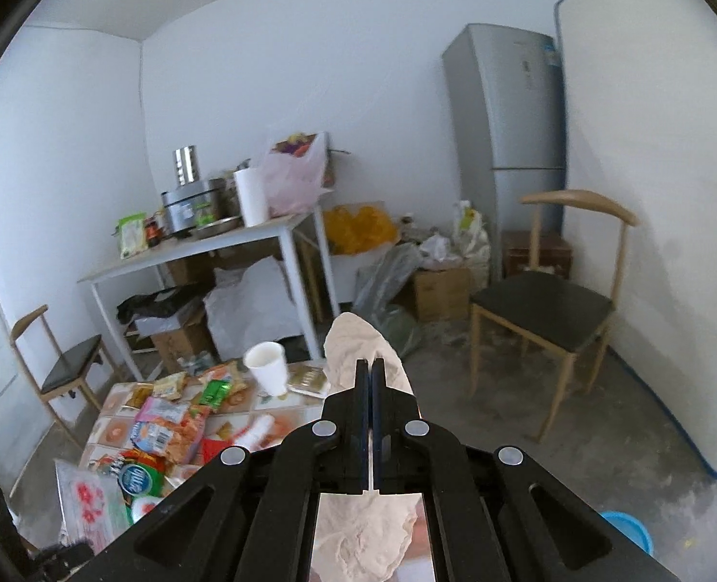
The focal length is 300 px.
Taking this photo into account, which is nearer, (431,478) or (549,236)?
(431,478)

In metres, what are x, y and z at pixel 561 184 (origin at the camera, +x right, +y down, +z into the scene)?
(1.136, -0.612, 1.311)

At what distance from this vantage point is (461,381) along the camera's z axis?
1.062 meters

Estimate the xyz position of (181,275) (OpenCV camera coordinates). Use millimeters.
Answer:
(-1153, -108, 1678)

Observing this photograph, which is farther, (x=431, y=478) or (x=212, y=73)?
(x=212, y=73)

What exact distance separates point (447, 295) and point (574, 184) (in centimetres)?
90.7

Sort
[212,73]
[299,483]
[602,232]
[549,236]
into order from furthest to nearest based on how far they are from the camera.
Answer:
[212,73] > [549,236] > [602,232] > [299,483]

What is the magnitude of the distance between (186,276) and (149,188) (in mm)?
1116

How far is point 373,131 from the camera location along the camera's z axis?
71.47 inches

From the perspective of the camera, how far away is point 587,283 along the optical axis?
1.123 metres

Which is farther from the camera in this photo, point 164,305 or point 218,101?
point 218,101

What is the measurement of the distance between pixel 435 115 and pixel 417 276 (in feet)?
3.965

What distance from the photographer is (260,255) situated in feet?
6.045

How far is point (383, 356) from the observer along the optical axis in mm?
123

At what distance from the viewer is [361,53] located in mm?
1570

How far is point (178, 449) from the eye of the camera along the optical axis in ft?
1.188

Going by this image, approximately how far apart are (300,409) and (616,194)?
1.376 meters

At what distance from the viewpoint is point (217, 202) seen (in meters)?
0.996

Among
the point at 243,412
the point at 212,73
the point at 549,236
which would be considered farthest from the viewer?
the point at 212,73

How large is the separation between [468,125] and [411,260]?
0.948 metres

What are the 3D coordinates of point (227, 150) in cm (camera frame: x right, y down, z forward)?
(-100.2, -106.5, 190.9)

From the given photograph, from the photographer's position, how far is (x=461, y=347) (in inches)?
49.60

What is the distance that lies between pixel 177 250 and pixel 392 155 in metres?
1.525
